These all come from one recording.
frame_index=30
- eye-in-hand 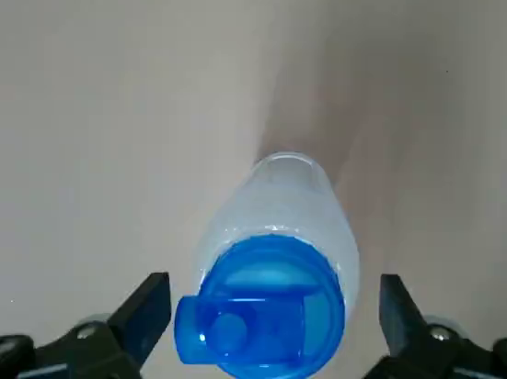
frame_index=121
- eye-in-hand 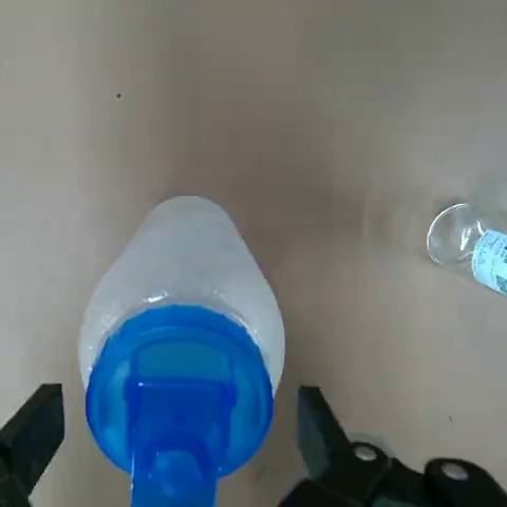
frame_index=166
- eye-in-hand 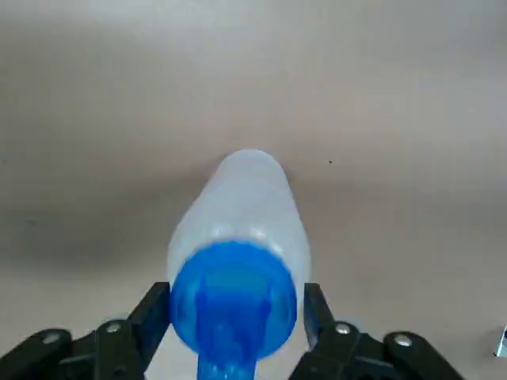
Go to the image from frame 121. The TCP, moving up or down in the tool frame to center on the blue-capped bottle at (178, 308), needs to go 37 millimeters up.
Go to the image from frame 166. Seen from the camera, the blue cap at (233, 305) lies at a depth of 119 millimeters.
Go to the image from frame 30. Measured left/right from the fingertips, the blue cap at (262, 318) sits 5 millimeters to the left.
